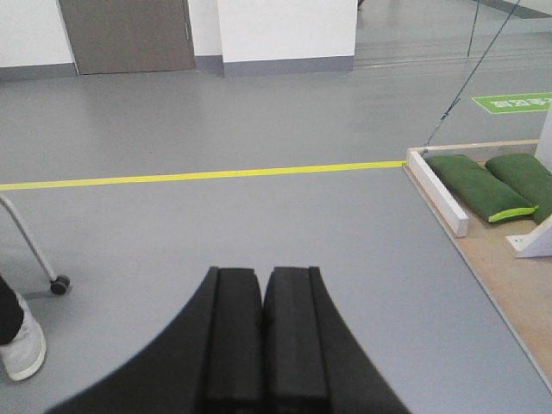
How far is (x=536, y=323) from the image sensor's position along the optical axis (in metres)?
1.150

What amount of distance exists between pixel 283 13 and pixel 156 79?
106.5 centimetres

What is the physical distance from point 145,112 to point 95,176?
787mm

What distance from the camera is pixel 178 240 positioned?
1.582m

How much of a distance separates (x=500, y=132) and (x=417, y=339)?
4.874ft

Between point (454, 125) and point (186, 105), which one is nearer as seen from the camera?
point (454, 125)

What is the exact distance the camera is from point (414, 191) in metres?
1.745

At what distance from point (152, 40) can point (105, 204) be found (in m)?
1.924

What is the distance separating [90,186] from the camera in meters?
1.958

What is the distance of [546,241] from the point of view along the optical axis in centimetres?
133.0

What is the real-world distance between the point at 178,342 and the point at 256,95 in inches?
110.72

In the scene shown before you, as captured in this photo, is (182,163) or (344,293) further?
(182,163)

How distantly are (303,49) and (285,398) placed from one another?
3.197m

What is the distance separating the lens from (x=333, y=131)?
2.293m

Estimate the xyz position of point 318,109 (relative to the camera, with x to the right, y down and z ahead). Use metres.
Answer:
(0.326, -0.481, 2.565)

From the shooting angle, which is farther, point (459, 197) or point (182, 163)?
point (182, 163)

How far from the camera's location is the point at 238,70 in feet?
10.394

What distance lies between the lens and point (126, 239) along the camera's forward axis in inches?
63.39

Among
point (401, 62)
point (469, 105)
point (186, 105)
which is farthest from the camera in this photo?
point (401, 62)

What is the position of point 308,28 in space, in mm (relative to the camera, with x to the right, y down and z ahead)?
(309, -1136, 3014)

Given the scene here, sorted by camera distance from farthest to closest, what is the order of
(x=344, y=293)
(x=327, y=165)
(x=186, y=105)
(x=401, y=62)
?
1. (x=401, y=62)
2. (x=186, y=105)
3. (x=327, y=165)
4. (x=344, y=293)

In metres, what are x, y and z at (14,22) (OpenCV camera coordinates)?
(-1.891, -1.257, 3.239)

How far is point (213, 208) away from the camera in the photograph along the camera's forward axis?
174.0 centimetres
